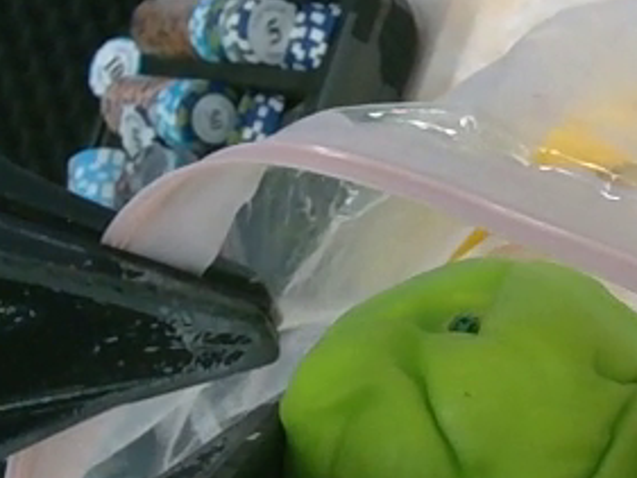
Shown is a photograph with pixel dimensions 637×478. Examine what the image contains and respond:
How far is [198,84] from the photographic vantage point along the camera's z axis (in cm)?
56.9

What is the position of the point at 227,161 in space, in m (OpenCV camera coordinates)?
(-0.012, -0.011, 0.145)

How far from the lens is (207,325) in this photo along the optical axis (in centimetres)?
15.5

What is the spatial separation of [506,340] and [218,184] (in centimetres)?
5.0

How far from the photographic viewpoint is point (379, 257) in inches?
6.42

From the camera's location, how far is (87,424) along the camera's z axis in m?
0.176

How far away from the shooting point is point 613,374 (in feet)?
0.397

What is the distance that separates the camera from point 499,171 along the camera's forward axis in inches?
5.47

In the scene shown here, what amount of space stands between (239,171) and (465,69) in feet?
1.231

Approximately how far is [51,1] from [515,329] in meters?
0.616

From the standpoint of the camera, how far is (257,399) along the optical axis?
6.94 inches

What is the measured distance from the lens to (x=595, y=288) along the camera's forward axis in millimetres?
132

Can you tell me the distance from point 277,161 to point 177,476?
0.047 meters

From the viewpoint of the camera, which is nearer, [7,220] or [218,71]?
[7,220]

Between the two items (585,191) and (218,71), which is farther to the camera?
(218,71)

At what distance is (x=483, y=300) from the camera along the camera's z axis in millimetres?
128

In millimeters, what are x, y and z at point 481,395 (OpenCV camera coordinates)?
(20, 19, 118)

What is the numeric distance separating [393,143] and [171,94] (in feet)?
1.461

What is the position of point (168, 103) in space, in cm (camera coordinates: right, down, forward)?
(-7.7, -7.3, 56.9)
